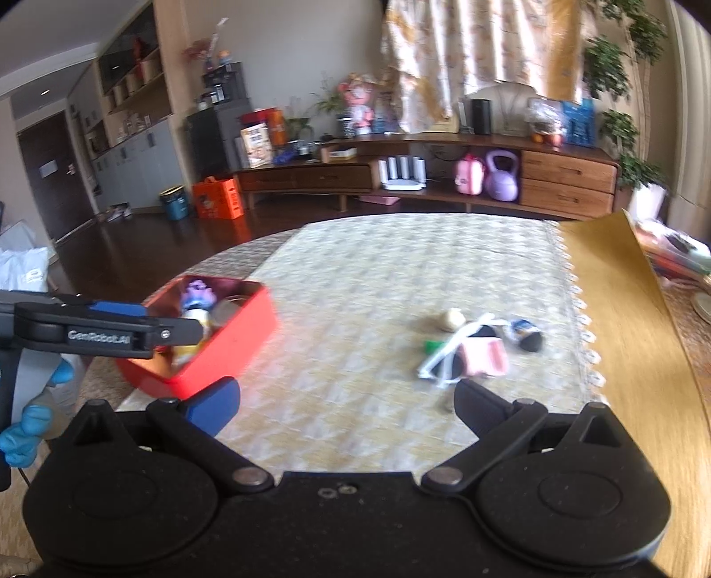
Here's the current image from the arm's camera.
Along the camera's viewing axis, the surface at (512,341) is 35.0 cm out.
The surface at (337,262) sits 56.6 cm from the camera.
The surface at (163,386) has a depth from the camera of 30.2 cm.
The surface at (164,269) is at a depth of 192.3 cm.
Taking depth into account, the surface at (163,386) and the surface at (337,262) are 35.3 cm apart.
